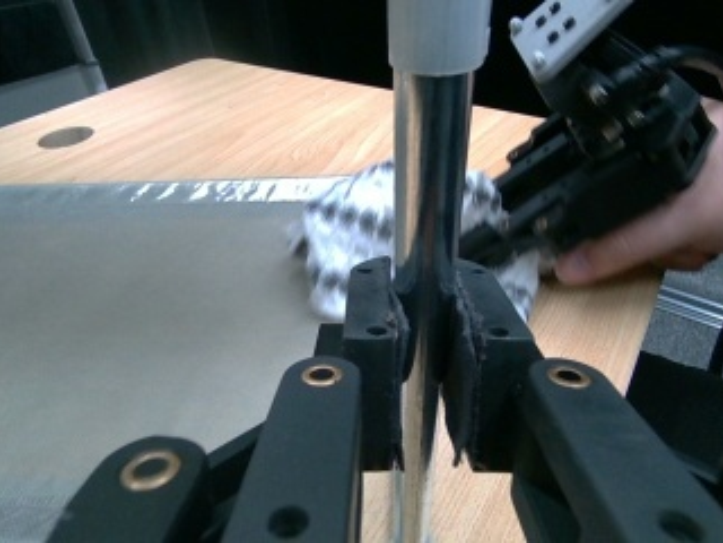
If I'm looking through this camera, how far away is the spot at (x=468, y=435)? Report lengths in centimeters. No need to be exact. It's 8cm away.
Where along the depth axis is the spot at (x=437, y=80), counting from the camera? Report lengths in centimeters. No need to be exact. Somewhere near 7cm.
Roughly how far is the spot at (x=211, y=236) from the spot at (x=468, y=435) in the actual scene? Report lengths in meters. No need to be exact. About 0.28m, straight-line.
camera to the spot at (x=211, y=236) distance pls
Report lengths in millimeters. Around 330mm.
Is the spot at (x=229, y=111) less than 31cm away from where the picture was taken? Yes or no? No
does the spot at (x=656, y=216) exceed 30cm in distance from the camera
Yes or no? No
